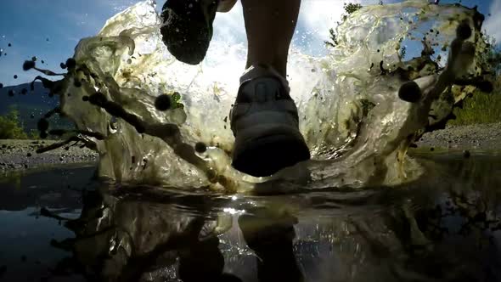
Quick sanity check: the surface at column 448, row 9 more than 400 mm out from the camera? Write 1 for yes and 0 for no.
Answer:
1
Let me know the depth of the shoe sole at column 268, row 150. Use a full sentence.
Answer:
The scene depth at the shoe sole at column 268, row 150 is 655 mm.
What's the depth to the surface at column 127, row 48? Use a full sentence.
Answer:
The camera sees the surface at column 127, row 48 at a depth of 855 mm.
